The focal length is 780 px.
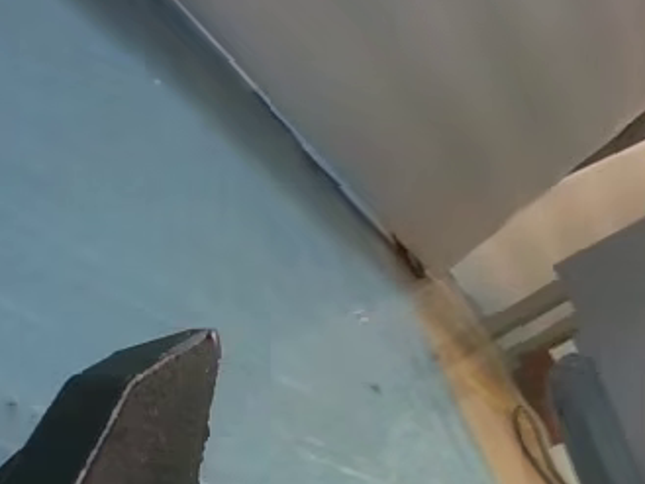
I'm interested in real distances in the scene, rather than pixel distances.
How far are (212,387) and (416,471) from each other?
14.56 inches

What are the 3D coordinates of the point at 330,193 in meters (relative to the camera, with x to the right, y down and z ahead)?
(0.010, -0.046, 0.745)

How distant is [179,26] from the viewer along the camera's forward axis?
58.2 centimetres

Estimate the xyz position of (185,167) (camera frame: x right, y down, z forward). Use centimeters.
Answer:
(-7.0, -3.8, 41.1)

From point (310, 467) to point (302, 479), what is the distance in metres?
0.013

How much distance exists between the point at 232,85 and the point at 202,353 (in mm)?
552

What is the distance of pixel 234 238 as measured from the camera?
1.359 ft

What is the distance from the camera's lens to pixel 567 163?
89.2 cm

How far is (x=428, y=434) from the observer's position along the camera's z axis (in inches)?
21.10

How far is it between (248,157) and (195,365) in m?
0.451

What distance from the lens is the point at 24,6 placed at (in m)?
0.349

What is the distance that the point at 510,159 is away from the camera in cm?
85.4

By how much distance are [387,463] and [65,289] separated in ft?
0.754

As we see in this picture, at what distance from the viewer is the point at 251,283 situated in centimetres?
39.3

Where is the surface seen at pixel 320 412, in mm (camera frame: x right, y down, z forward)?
(0, 84, 369)

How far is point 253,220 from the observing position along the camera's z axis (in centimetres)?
46.9

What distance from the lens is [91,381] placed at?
7.9 centimetres
